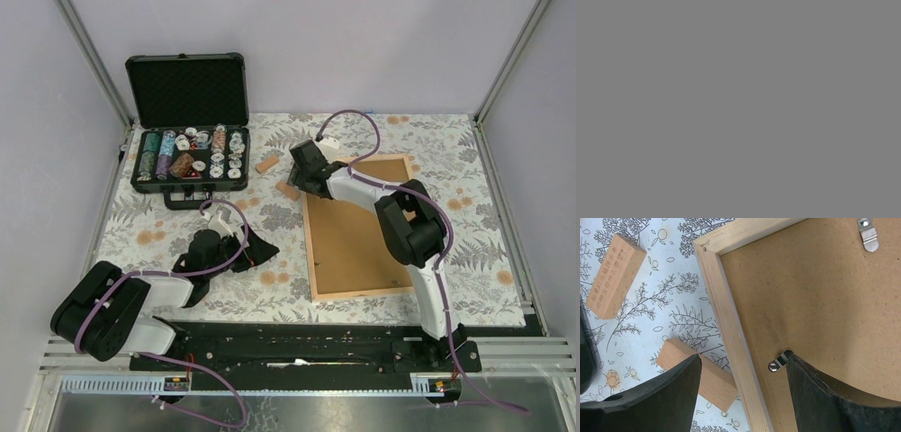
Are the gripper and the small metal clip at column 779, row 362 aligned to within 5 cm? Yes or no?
Yes.
